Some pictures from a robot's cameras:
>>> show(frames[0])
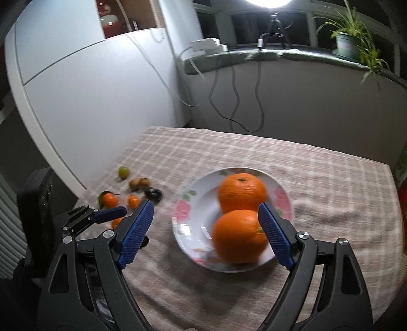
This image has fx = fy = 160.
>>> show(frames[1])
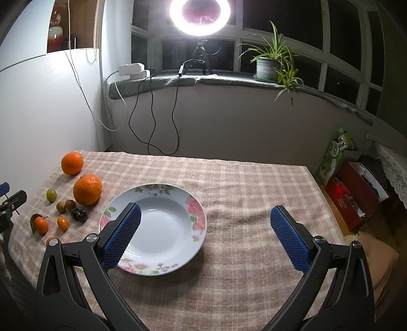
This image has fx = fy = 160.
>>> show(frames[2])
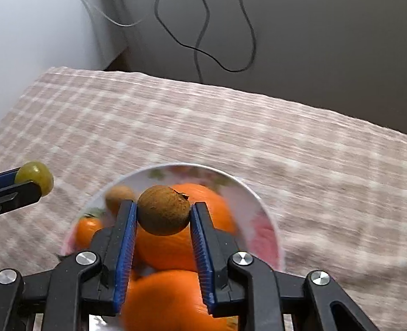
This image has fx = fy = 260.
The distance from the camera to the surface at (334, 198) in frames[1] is 584 millimetres.
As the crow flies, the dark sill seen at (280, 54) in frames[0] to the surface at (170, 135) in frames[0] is 477 millimetres.
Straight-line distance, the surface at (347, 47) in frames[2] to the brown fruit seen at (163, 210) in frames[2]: 542 millimetres.
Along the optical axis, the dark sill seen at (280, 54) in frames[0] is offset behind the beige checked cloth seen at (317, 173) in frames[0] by 152 millimetres.
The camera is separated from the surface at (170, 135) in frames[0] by 489 millimetres.
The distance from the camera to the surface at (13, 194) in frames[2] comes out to 157 millimetres.
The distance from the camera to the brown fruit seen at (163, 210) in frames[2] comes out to 123 millimetres.
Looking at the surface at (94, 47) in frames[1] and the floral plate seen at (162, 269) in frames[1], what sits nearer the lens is the floral plate seen at (162, 269) in frames[1].
